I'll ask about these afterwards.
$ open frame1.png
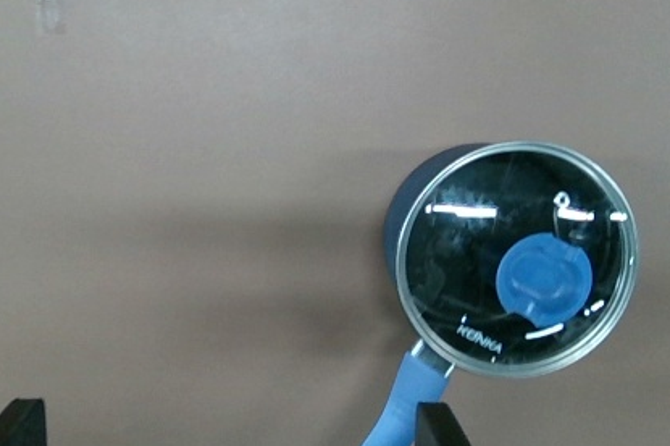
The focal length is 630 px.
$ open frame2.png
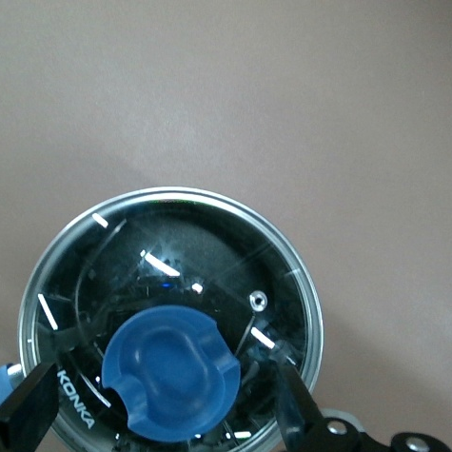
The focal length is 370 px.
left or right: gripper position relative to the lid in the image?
right
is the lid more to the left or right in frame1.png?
right
